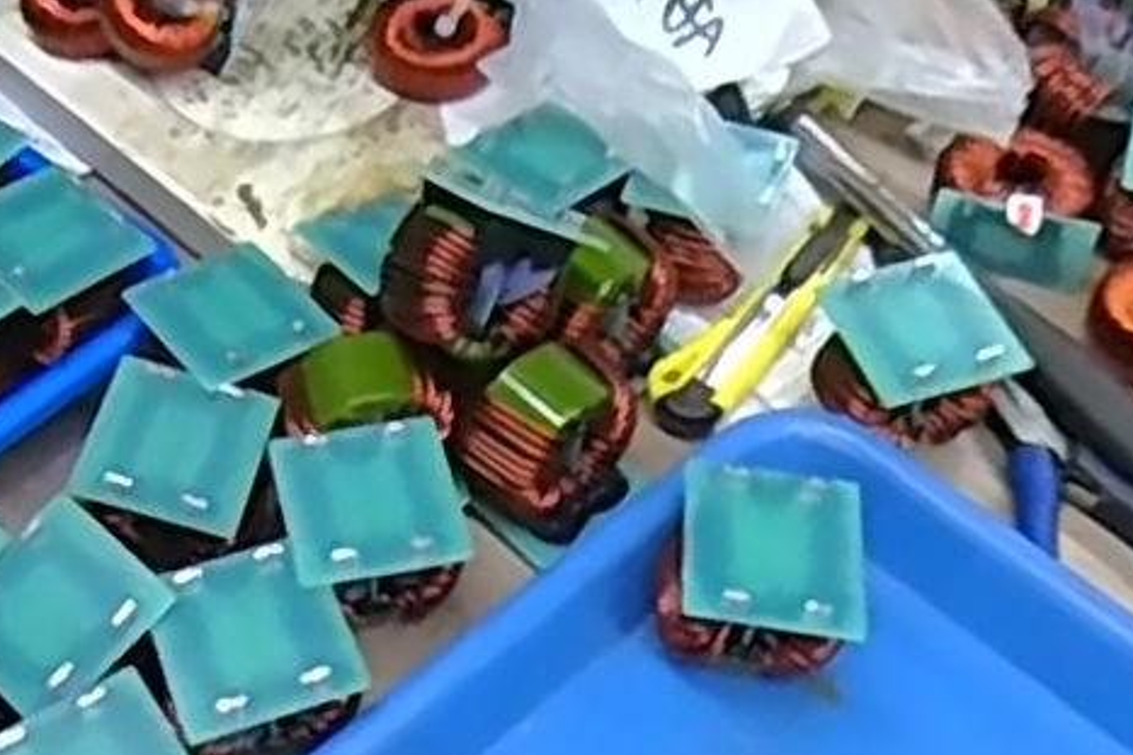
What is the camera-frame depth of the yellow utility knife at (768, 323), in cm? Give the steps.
Edge pixels: (654, 421), (867, 231)
Actual span across the line of sight ≈ 8.9 cm
Apparent span = √((867 − 654)² + (421 − 231)²) = 285 px
Focal length ≈ 1590 px
Depth = focal length × actual span / apparent span = 1590 × 8.9 / 285 = 49.7 cm
